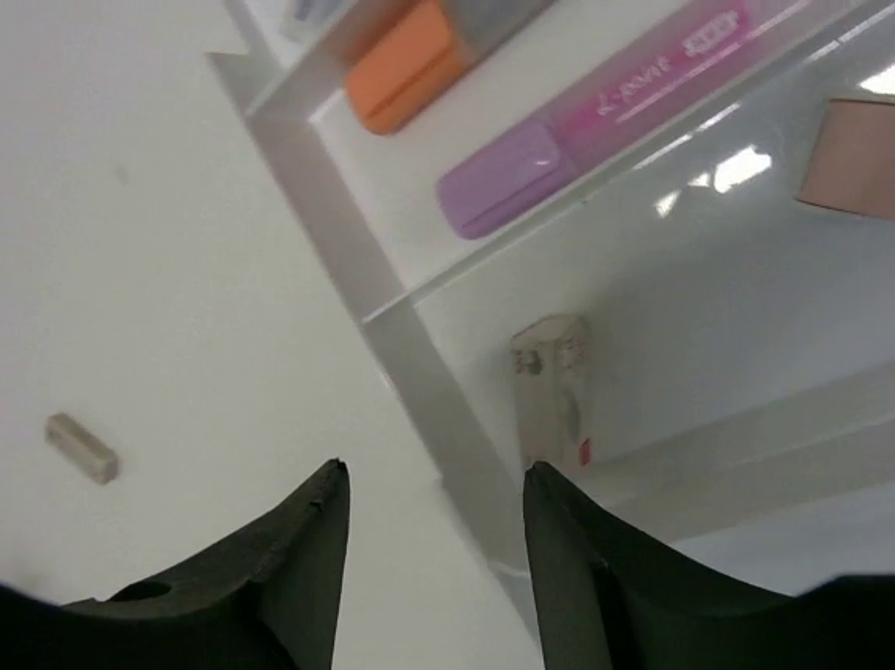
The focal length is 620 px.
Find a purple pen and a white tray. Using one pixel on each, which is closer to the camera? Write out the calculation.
Purple pen: at (713, 39), depth ≈ 15.1 cm
White tray: at (766, 331), depth ≈ 18.1 cm
Depths: 15.1 < 18.1
Closer to the camera: purple pen
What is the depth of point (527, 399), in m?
0.192
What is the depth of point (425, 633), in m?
0.299
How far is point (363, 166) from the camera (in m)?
0.227
